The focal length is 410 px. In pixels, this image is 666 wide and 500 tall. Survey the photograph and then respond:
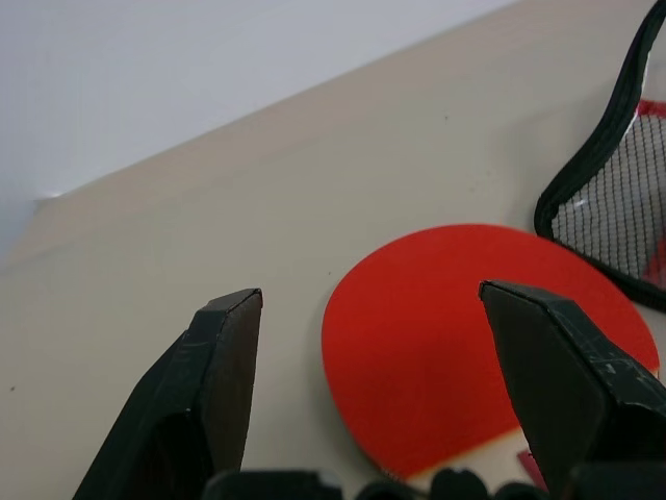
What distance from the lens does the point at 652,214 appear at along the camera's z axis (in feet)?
0.705

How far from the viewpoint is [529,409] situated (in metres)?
0.079

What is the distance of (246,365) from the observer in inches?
3.29

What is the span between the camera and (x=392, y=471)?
5.97 inches

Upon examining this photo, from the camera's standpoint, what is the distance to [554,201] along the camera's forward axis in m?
0.239

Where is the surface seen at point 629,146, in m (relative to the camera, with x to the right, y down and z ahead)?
(0.174, -0.062, 0.236)

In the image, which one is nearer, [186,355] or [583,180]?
[186,355]

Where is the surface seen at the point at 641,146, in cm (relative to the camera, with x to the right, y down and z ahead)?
(17.8, -6.1, 23.2)

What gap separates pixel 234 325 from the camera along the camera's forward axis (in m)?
0.079

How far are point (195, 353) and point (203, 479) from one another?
0.063ft

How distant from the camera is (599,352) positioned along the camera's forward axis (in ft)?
0.214

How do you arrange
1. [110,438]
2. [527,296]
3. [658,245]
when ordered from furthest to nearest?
[658,245] → [527,296] → [110,438]

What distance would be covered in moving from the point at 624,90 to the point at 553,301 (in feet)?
0.782

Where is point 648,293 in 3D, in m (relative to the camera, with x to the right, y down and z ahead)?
(0.148, 0.019, 0.189)

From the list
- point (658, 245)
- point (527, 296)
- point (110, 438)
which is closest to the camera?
point (110, 438)

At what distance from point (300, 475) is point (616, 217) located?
23.9 cm

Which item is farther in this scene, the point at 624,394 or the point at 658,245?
the point at 658,245

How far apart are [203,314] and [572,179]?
0.776 ft

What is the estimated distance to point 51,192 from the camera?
0.581 meters

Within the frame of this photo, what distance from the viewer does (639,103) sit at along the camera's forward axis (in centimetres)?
23.9
